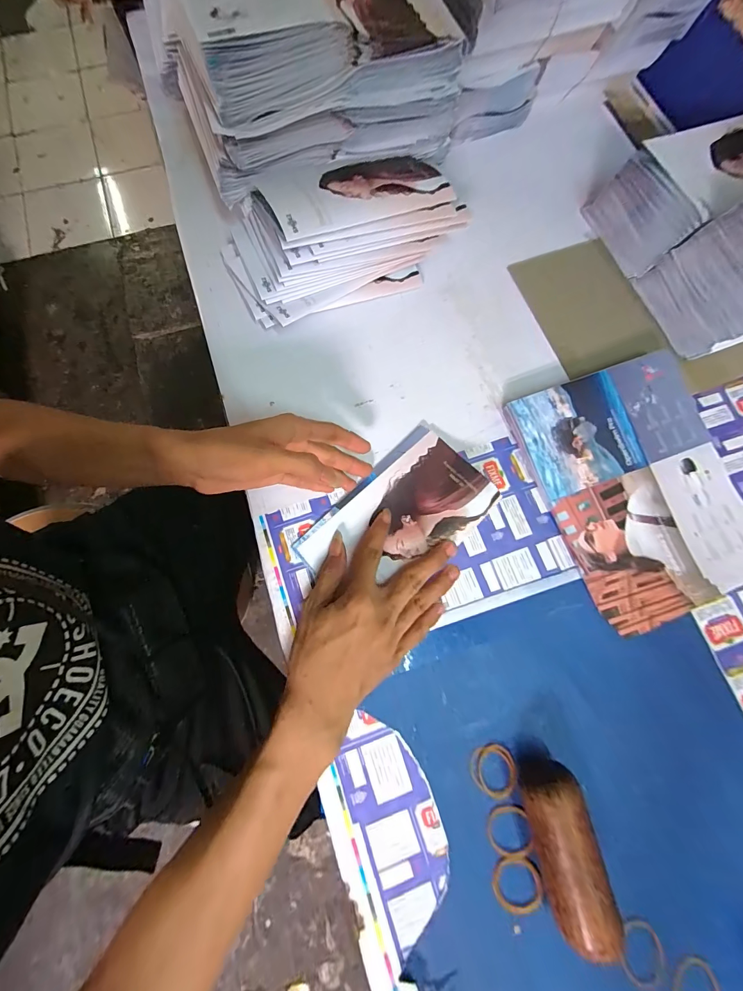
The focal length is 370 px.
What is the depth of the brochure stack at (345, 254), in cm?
38.4
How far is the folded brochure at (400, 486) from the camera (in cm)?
34.5
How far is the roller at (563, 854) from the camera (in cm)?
27.5
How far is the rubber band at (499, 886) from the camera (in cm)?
28.5
